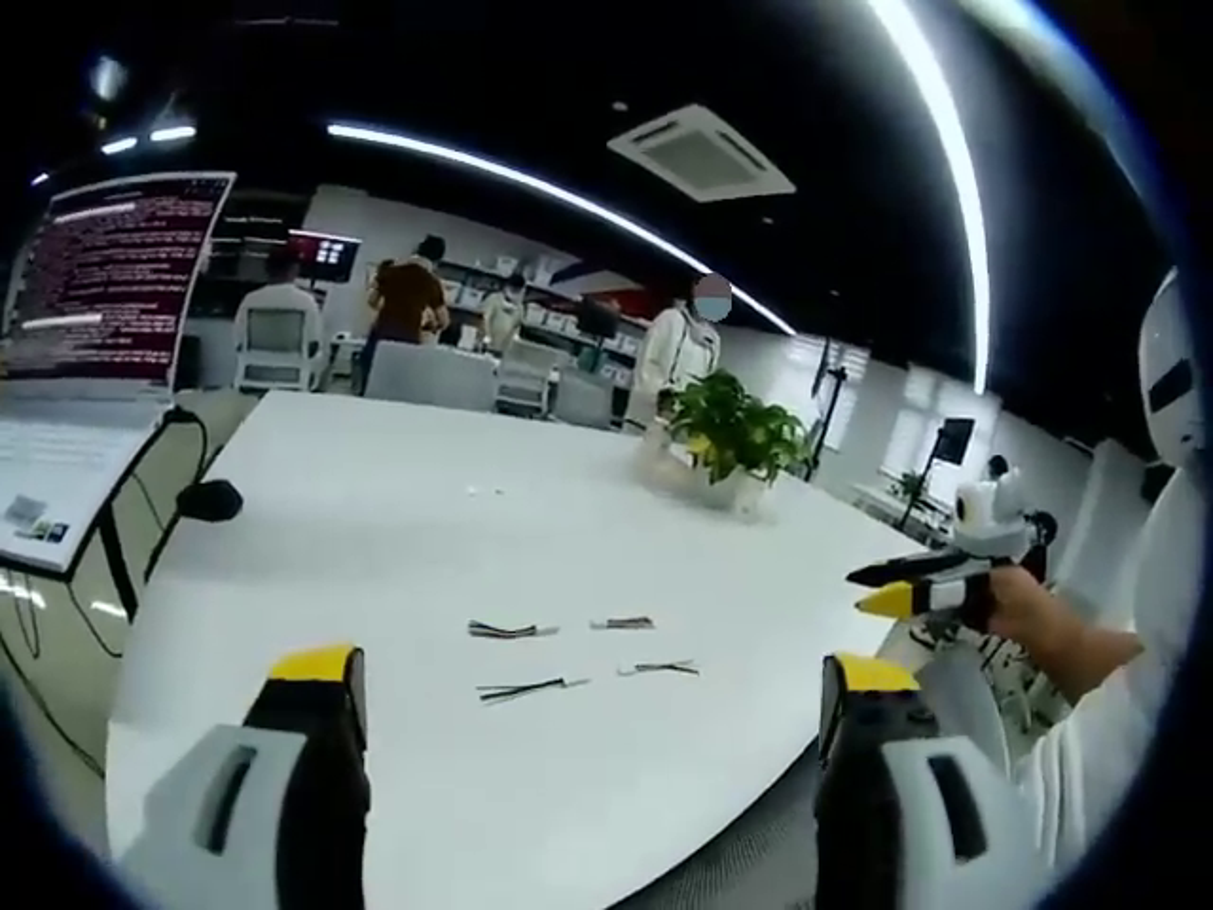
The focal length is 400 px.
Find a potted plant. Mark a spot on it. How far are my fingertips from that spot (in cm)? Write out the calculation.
Where the fingertips would meet: pixel (594, 624), depth ≈ 12.4 cm
Potted plant: pixel (740, 436), depth ≈ 89.8 cm
Forward = object depth − fingertip depth = 89.8 − 12.4 = 77.4 cm
Right of the fingertips ≈ 32.4 cm
Down from the fingertips ≈ -12.8 cm
Distance = √(forward² + right² + down²) = √(77.4² + 32.4² + (-12.8)²) = 84.9 cm
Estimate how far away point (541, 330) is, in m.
5.800
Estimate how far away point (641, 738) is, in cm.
27.2
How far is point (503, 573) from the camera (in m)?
0.452
